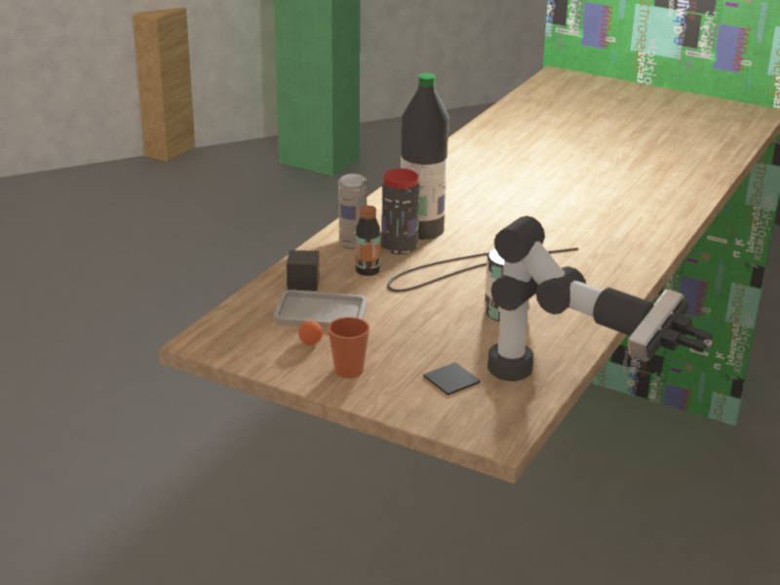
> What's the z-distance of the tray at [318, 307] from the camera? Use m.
2.14 meters.
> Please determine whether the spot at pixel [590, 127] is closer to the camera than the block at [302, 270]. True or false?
False.
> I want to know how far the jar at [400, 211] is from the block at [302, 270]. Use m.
0.23 meters.
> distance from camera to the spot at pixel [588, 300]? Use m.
1.83 meters.
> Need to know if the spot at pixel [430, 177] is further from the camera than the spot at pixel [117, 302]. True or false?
False.
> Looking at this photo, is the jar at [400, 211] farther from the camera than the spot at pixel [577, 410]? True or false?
False.
